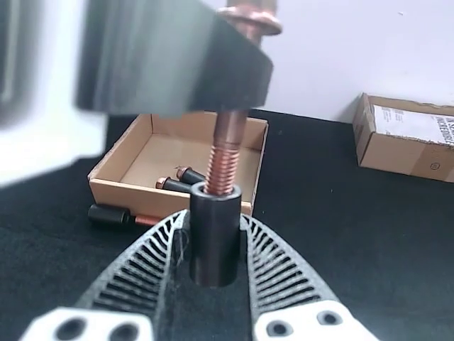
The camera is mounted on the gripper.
Q1. How wide do my fingers need to spread to hold the dark metal sleeve @ x=215, y=214? Report lengths in metres. Roughly is fine.
A1. My estimate is 0.02 meters.

Q2. For this image, determine the depth of the dark metal sleeve @ x=215, y=214. Report lengths in metres. Roughly is fine.
A2. 0.11 meters, roughly.

Q3. What depth does the camera see the copper bolt @ x=252, y=17 at? Report lengths in metres. Roughly is fine.
A3. Estimated at 0.09 meters.

Q4. How far is the copper bolt @ x=252, y=17 located from the dark metal sleeve @ x=215, y=214? Report lengths in metres. Roughly is fine.
A4. 0.06 meters

